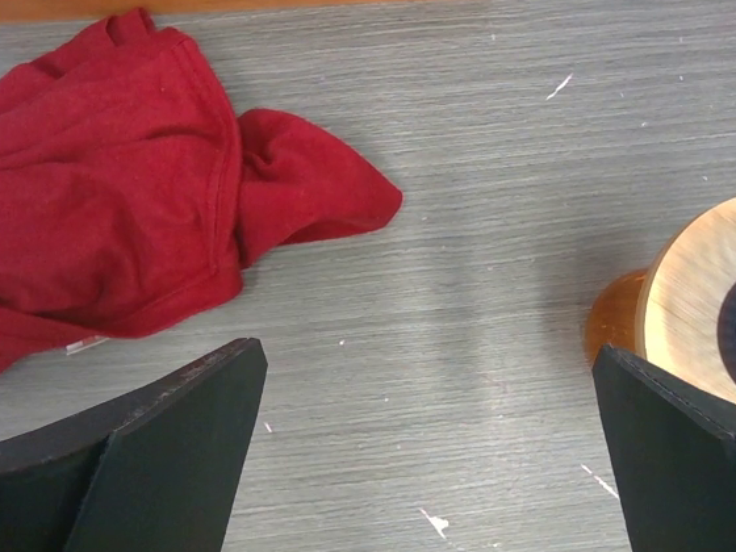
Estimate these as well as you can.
Tell me the distance from the viewpoint to the spot at pixel (274,25). No need to be exact. -> 15 in
Could you estimate how far the spot at pixel (249,188) is from the camera? No need to be exact. -> 13 in
Estimate the camera's range to the spot at pixel (79,139). No need to be exact. -> 13 in
I need the actual distance from the spot at pixel (266,530) to the spot at pixel (79,139), not the on-screen one. No need to be exact. -> 10 in
What's the distance from my viewpoint to the spot at pixel (264,226)? No need to be exact. -> 13 in
What's the depth to the spot at pixel (461,71)? No need to be exact. -> 15 in
Give me the depth of the spot at pixel (339,41). No need to be exact. -> 15 in
the depth at the spot at pixel (266,530)? No need to be exact. -> 14 in
